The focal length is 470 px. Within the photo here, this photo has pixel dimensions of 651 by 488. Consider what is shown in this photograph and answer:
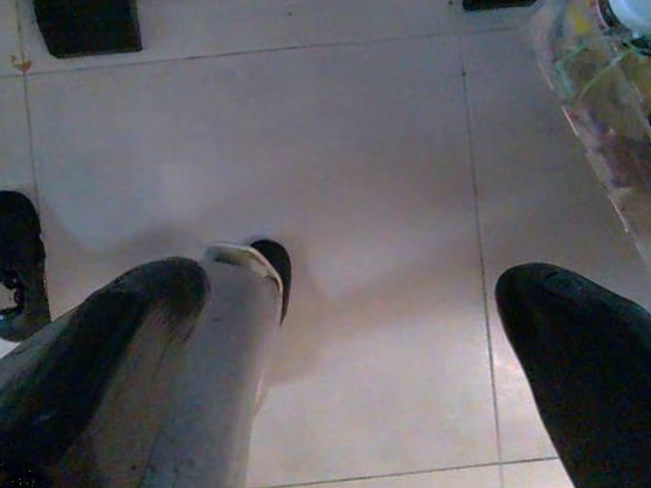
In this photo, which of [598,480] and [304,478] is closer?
[598,480]

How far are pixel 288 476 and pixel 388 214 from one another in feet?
1.227

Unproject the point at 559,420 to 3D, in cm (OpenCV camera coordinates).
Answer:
(4.0, 3.0, 8.3)

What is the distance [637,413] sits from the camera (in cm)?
6.7

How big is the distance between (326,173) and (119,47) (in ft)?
0.989

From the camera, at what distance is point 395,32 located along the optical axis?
0.587 m

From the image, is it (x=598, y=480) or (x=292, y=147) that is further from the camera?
(x=292, y=147)

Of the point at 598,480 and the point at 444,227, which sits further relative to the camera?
the point at 444,227

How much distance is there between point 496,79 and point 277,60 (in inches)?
10.87

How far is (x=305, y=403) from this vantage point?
0.626 meters

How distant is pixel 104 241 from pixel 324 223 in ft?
0.931

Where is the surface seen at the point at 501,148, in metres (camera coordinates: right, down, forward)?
(0.225, -0.122, 0.606)

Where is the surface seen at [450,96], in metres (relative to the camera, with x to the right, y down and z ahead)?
(0.158, -0.187, 0.598)

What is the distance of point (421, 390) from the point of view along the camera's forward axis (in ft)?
2.037

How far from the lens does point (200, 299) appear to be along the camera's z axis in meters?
0.102

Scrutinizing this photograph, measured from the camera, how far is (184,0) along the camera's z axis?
1.880 ft

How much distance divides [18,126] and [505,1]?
636 millimetres

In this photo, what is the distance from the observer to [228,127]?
0.590 metres

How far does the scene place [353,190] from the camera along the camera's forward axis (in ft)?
1.982

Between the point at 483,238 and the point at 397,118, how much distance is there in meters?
0.190

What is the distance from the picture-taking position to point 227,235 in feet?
1.983
